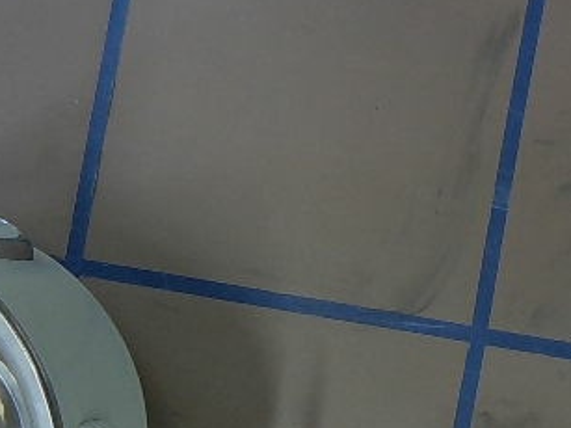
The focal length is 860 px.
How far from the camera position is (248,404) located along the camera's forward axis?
1.669ft

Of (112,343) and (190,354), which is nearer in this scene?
(112,343)

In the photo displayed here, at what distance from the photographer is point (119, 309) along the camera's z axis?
0.525 meters

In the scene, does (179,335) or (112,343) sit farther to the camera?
(179,335)

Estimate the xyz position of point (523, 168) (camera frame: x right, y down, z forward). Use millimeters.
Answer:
(140, -28, 499)

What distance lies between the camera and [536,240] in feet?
1.619

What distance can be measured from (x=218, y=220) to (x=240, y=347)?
7.6 cm

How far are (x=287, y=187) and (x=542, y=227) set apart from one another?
15.3 cm

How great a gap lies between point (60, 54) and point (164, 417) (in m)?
0.223

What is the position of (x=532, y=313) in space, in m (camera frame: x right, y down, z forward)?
(0.145, 0.058, 0.490)

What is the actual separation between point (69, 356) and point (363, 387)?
0.169 metres

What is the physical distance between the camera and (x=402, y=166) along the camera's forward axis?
1.671 feet

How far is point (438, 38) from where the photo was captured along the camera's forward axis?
51.4 centimetres

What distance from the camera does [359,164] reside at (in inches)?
20.20

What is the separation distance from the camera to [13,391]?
0.482 metres

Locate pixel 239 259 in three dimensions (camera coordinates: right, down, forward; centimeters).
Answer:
(-2.7, 2.7, 51.8)

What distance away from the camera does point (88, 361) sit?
17.19 inches

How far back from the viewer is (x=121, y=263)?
1.732 feet

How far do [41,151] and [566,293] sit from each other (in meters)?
0.321

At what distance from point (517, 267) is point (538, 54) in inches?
4.97

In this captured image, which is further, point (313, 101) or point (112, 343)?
point (313, 101)
